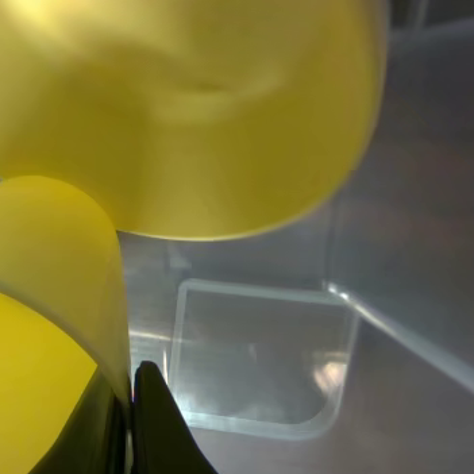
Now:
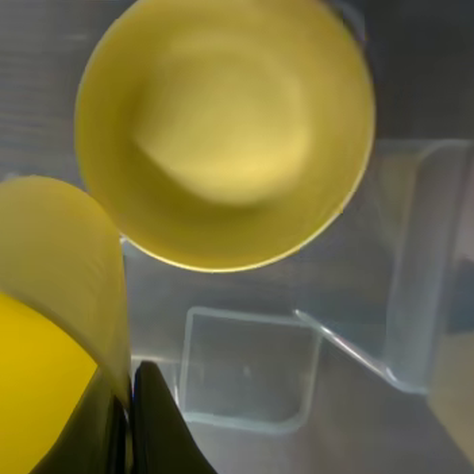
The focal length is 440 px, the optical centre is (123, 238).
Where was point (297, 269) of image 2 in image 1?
[328, 224]
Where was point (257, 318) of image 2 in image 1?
[272, 291]
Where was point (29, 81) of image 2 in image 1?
out of view
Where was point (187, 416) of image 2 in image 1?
[180, 418]
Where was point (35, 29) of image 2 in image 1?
out of view
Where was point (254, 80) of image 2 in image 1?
out of view
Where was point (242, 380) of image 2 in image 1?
[251, 372]
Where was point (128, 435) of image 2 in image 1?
on the gripper
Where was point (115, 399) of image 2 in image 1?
on the gripper
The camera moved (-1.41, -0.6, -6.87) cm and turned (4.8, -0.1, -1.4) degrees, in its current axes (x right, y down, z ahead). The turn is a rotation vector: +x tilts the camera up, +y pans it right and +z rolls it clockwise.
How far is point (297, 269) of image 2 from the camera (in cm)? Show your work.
Same point in image 1: (328, 224)
Lens distortion: small
Corrected for the turn = (328, 224) rotated by (-4.8, 0.1, 1.4) degrees = (329, 266)
Shift in x = 329 − 297 = 32 px
Pixels from centre = 329 − 123 = 206 px
Depth = (focal length × move right − pixels from centre × move ahead) ÷ shift = (440 × (-1.41) − 206 × (-6.87)) ÷ 32 = (-620.4 − (-1415.22)) ÷ 32 = 794.82 ÷ 32 = 24.8 cm
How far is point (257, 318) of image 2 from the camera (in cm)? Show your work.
Same point in image 1: (272, 291)
Lens distortion: small
Corrected for the turn = (272, 291) rotated by (-4.8, 0.1, 1.4) degrees = (273, 333)
Shift in x = 273 − 257 = 16 px
Pixels from centre = 273 − 123 = 150 px
Depth = (focal length × move right − pixels from centre × move ahead) ÷ shift = (440 × (-1.41) − 150 × (-6.87)) ÷ 16 = (-620.4 − (-1030.5)) ÷ 16 = 410.1 ÷ 16 = 25.6 cm
